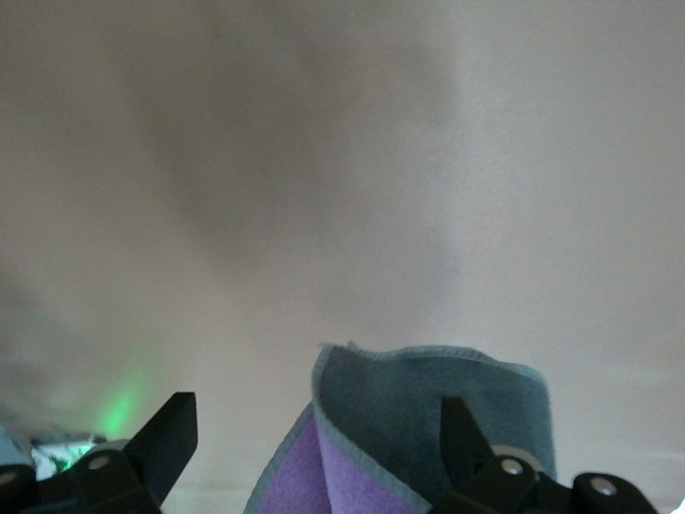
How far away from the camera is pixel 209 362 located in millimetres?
496

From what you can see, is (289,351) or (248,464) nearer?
(289,351)

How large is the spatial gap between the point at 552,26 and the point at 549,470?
0.245 metres

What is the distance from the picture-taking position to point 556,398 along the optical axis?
508 mm

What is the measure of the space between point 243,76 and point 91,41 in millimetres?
102

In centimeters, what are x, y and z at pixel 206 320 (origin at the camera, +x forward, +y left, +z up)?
(44.8, 15.1, -6.4)

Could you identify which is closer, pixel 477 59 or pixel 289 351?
pixel 477 59

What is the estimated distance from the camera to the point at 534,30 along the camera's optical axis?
0.250 metres

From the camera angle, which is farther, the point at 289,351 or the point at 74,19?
the point at 289,351

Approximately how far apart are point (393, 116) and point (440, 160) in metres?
0.050

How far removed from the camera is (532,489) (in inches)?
3.90

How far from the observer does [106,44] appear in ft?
0.897

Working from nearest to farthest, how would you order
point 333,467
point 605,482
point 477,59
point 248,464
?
point 605,482
point 333,467
point 477,59
point 248,464

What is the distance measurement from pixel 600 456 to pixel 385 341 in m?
0.410

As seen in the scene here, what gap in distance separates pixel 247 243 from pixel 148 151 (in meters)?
0.110

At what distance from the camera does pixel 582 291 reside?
1.266ft

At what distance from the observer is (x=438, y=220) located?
0.345 m

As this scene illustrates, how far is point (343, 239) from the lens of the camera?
0.365 meters

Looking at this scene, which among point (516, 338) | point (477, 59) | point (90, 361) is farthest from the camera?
point (90, 361)

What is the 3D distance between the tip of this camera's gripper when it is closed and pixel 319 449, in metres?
0.014

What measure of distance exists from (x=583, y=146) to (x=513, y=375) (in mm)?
199

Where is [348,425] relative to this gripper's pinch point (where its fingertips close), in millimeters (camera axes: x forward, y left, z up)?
(7, -11, -5)

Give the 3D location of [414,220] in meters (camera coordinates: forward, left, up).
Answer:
(0.346, -0.057, 0.035)

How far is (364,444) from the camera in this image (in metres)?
0.173

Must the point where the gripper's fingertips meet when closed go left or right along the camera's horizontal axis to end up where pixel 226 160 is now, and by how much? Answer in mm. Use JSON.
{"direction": "left", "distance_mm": 83}

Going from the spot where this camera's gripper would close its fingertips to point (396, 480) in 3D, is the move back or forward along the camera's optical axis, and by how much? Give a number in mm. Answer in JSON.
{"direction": "back", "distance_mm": 40}

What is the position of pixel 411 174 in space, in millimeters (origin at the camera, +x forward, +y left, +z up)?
(319, -51, 67)
